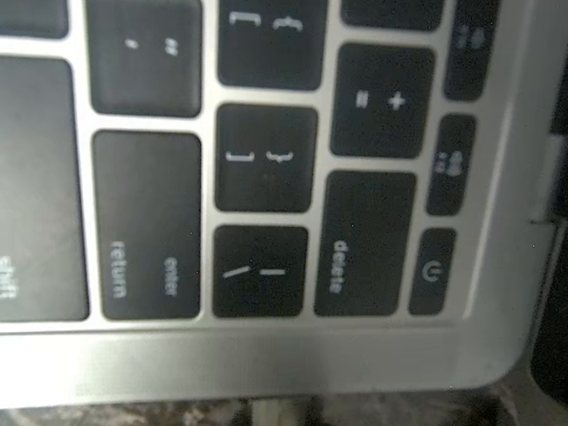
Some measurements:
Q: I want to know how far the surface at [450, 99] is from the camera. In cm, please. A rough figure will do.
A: 7 cm
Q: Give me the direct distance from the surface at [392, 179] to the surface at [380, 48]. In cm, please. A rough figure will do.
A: 2 cm
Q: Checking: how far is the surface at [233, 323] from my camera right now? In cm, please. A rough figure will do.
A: 7 cm
